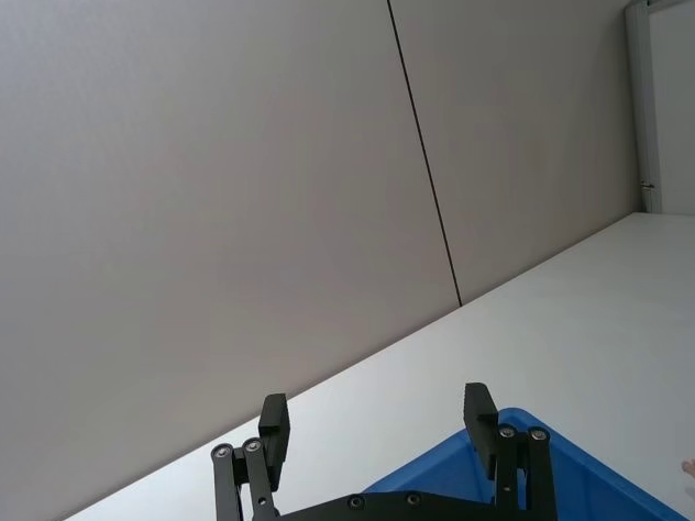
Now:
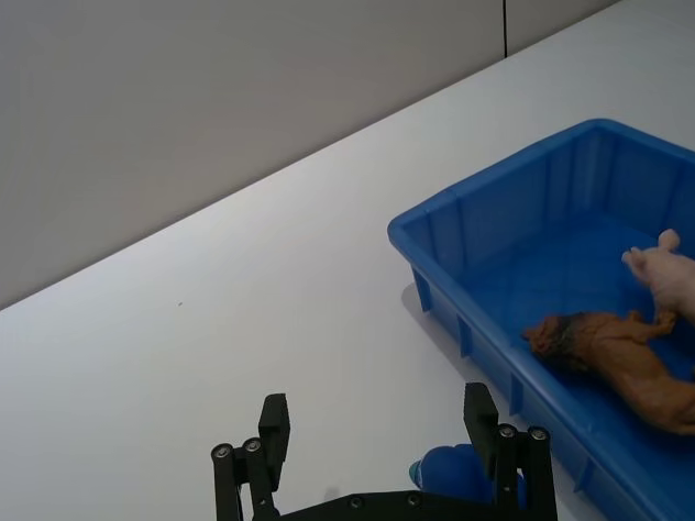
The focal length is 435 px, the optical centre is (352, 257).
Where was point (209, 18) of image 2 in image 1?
[189, 300]
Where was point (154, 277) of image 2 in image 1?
out of view
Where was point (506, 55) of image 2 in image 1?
[461, 304]
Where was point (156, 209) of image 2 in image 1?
[120, 469]
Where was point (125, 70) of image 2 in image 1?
[111, 347]
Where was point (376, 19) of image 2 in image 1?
[337, 287]
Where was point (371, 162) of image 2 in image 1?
[330, 419]
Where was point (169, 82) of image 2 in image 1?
[149, 353]
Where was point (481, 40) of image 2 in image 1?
[435, 293]
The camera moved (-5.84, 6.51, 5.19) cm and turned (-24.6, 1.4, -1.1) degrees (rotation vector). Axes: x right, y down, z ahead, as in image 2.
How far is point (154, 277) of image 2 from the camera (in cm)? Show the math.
In image 1: out of view, so can't triangulate
Depth ≈ 40.7 cm
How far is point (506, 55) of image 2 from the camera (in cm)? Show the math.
In image 1: (461, 304)
Lens distortion: small
Corrected for the turn = (461, 304) rotated by (24.6, -1.4, 1.1) degrees = (455, 114)
Parallax in y = 114 - 55 = 59 px
Pixels from centre = 114 - 257 = -143 px
Depth = (focal length × move down - pixels from centre × move ahead) / parallax = (435 × 6.51 - (-143) × 5.19) / 59 = (2831.85 - (-742.17)) / 59 = 3574.02 / 59 = 60.6 cm
